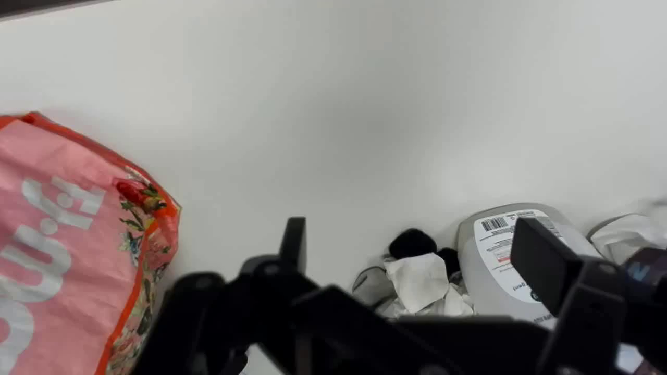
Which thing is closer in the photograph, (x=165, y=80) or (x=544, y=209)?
(x=165, y=80)

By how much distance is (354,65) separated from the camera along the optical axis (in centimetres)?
42.2

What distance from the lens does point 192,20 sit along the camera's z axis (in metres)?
0.378

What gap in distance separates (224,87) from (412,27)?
0.701 ft

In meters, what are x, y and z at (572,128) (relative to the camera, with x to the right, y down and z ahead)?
(0.312, -0.080, 0.506)

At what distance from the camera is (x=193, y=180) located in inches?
19.16

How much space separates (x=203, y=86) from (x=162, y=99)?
0.048m

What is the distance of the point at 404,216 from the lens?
0.566 metres

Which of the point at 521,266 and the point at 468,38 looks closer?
the point at 521,266

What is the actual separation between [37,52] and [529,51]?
1.702 ft

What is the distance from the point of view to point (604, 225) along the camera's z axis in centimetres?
62.7

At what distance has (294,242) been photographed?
0.134 metres

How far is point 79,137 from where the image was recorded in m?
0.420

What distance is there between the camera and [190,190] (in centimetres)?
49.6

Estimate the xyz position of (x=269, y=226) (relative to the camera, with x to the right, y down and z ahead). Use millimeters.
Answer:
(-96, 54, 547)

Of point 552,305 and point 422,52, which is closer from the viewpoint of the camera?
point 552,305

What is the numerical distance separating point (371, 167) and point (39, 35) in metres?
0.380

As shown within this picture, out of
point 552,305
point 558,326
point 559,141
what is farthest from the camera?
point 559,141

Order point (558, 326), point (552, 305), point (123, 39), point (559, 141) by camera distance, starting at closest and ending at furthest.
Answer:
point (558, 326) → point (552, 305) → point (123, 39) → point (559, 141)

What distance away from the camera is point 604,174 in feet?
1.842

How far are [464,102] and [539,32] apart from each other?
0.347ft

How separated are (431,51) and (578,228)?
41.5 centimetres

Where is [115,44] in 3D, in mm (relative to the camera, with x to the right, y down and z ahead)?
(-222, -145, 383)
